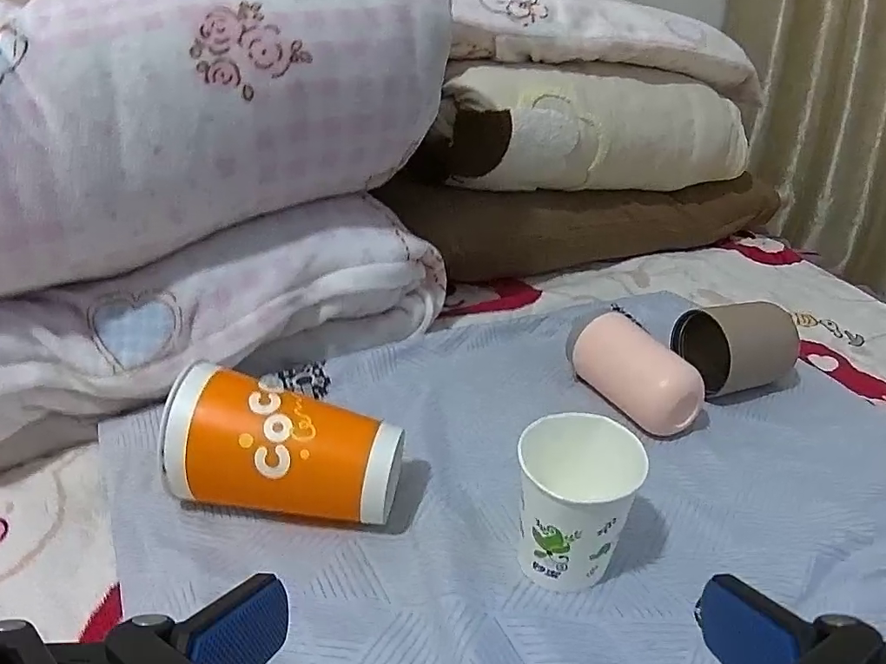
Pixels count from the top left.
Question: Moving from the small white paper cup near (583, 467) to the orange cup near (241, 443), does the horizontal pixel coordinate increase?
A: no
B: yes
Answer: A: no

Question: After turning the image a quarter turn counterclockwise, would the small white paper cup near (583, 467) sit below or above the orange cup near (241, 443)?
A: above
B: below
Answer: A: above

